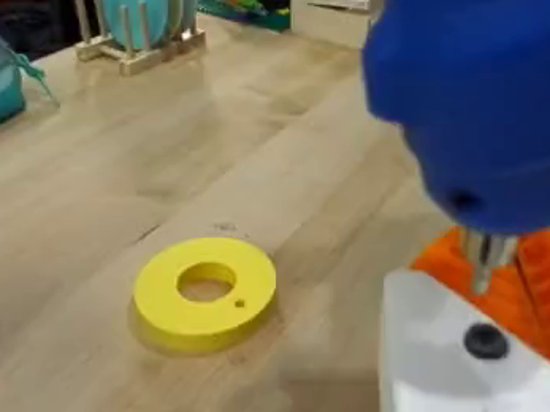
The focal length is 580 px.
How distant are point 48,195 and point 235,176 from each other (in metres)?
0.147

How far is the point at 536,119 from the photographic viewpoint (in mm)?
95

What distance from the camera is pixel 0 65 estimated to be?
593mm

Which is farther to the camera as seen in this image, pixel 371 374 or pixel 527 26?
pixel 371 374

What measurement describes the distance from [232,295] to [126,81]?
14.89 inches

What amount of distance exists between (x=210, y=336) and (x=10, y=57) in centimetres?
40.3

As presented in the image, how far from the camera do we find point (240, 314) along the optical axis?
35.9cm

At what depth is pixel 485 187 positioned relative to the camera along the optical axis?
0.111 metres

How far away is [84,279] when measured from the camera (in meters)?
0.411

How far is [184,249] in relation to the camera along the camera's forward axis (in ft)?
1.336

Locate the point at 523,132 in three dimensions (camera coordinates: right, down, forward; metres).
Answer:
(0.044, -0.013, 0.097)

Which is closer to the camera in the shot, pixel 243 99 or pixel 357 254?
pixel 357 254

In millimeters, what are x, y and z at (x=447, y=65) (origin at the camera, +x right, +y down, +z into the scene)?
(29, -24, 94)

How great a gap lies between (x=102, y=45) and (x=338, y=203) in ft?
1.344

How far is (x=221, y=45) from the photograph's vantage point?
2.463ft

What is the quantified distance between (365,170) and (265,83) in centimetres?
20.5

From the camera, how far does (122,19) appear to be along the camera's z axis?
69.8 cm

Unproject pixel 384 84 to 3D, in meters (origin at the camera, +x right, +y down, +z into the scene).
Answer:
(0.021, -0.023, 0.109)

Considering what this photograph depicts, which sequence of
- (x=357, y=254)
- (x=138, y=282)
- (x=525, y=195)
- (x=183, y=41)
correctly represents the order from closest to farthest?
(x=525, y=195) → (x=138, y=282) → (x=357, y=254) → (x=183, y=41)

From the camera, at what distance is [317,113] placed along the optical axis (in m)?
0.599

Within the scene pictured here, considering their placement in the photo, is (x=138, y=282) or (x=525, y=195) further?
(x=138, y=282)

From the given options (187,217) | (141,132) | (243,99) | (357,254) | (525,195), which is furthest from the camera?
(243,99)

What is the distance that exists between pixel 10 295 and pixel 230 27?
50.7 centimetres
